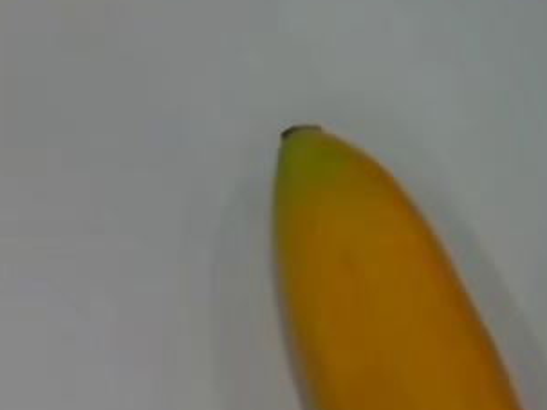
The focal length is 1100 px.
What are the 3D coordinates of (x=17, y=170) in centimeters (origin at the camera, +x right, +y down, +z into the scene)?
(-5.9, -0.8, 25.5)

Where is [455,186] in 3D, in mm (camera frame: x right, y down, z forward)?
(41, -4, 251)

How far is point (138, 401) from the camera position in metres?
0.232

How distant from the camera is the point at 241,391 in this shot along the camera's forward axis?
232 mm

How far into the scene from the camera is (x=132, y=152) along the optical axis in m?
0.256

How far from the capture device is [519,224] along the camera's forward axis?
24.7 cm

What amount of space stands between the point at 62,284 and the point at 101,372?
2.2 centimetres

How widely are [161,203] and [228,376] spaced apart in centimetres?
4.3

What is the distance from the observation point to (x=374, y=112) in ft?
0.851

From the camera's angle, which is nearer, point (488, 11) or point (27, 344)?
point (27, 344)

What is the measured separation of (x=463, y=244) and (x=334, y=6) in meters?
0.070

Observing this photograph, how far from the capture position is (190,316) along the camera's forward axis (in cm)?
23.9

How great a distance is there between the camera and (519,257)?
9.61 inches

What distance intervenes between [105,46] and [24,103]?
0.96 inches

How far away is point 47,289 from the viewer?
243 millimetres

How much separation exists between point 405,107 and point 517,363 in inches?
2.55

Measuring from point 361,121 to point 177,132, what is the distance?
0.044 meters

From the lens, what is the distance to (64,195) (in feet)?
0.827

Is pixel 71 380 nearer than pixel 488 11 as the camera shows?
Yes

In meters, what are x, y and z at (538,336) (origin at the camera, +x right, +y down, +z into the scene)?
(0.056, 0.028, 0.237)
